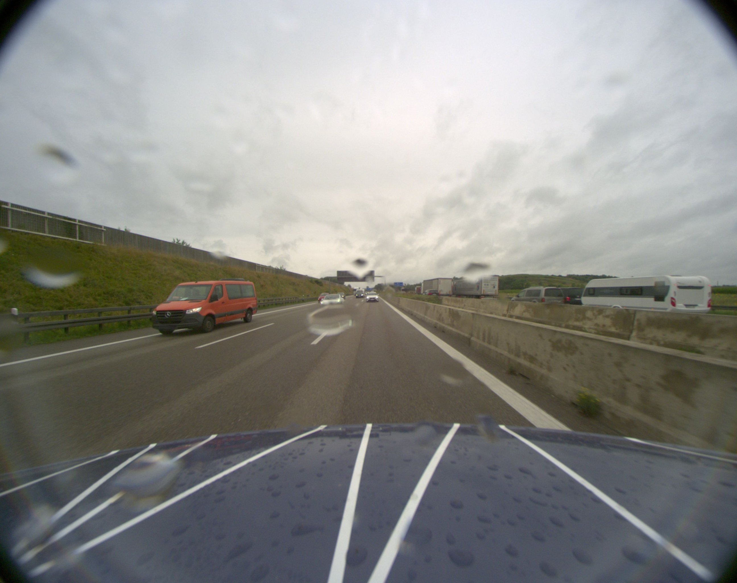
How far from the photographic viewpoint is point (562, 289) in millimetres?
17321

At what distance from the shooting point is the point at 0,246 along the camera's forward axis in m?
15.7

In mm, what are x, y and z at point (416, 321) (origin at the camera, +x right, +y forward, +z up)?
(2433, 13605, -1434)

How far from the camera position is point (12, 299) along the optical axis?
13.1m

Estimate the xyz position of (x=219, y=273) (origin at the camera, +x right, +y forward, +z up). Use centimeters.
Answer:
(-2114, 3648, 288)

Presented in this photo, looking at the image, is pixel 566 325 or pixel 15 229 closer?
pixel 566 325

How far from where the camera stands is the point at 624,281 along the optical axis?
17.2 meters

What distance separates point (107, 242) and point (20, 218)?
6.16 metres

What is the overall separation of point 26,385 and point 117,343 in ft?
17.0

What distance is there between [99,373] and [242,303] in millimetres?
8061

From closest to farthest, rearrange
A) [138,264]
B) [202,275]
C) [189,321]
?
[189,321], [138,264], [202,275]

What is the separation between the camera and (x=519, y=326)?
35.7 feet

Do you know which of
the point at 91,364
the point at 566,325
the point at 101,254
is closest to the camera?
the point at 91,364

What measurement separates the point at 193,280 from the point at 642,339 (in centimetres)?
3401

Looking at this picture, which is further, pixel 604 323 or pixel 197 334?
pixel 197 334

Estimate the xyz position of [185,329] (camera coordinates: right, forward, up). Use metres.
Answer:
(-7.30, 10.24, -1.38)

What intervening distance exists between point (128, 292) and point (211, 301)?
1354cm

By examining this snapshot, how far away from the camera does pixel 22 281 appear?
47.5ft

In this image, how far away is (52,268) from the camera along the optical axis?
55.1 feet

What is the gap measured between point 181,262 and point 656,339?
38.7 meters

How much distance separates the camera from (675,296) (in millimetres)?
14412

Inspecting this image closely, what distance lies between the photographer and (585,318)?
797cm

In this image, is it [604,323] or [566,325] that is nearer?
[604,323]
